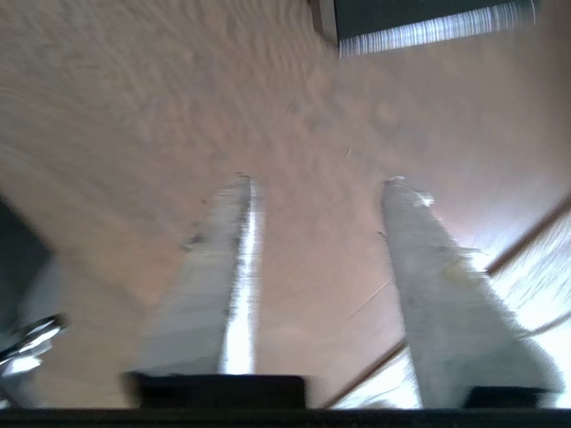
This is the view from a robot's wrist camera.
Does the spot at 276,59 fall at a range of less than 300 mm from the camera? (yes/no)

No.

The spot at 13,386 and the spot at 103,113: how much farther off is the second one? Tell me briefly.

The gap is 71 mm.

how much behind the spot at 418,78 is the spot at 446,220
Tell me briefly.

Looks like 121 mm.

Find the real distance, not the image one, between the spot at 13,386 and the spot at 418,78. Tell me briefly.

roughly 553 mm

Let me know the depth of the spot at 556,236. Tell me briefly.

619 mm or so.

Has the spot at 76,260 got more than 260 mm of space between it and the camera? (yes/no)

Yes.

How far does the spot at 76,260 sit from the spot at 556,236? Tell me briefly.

About 751 mm.

